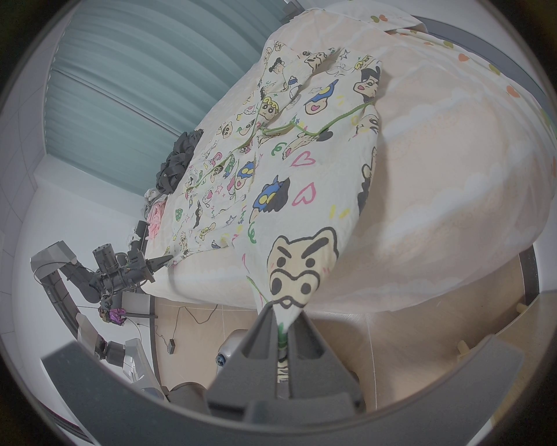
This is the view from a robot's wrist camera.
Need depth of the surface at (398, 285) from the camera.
109 millimeters.

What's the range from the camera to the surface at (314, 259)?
70 millimeters.

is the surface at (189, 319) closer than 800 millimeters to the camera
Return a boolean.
False

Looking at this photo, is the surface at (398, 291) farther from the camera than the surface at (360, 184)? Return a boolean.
True

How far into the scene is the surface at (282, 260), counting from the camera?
83 millimeters.

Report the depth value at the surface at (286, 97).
221 millimeters.

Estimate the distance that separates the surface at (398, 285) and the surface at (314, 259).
109 millimeters.

